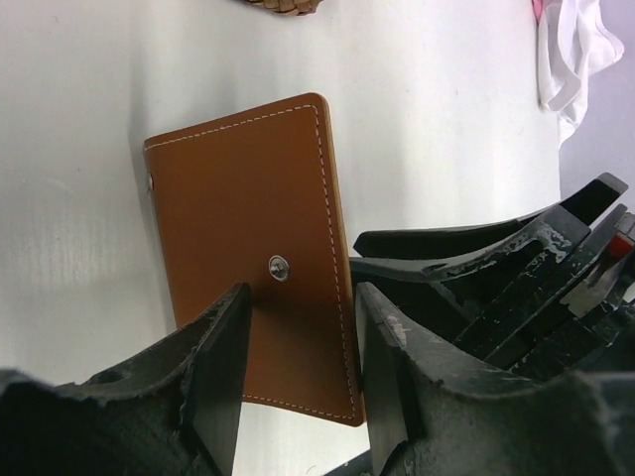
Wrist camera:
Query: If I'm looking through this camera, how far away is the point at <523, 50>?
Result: In this image, the depth of the point at <523, 50> is roughly 48.3cm.
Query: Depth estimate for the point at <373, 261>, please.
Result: In camera coordinates, the point at <373, 261> has a depth of 17.0cm.
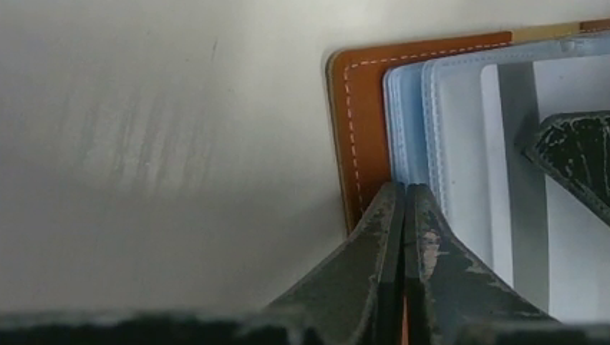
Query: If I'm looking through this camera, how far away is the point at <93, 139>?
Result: In this image, the depth of the point at <93, 139> is roughly 11.6cm.
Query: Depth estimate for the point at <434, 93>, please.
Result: In camera coordinates, the point at <434, 93> has a depth of 14.8cm.
